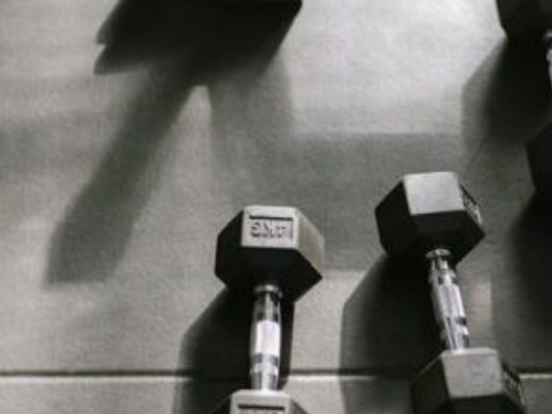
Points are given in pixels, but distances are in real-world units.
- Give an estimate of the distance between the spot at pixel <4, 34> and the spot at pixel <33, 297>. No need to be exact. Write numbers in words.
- one foot
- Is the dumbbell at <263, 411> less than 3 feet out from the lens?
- nope
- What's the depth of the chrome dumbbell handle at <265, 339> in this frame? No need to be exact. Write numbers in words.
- four feet
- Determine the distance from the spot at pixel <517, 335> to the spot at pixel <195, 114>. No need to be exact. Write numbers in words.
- one foot
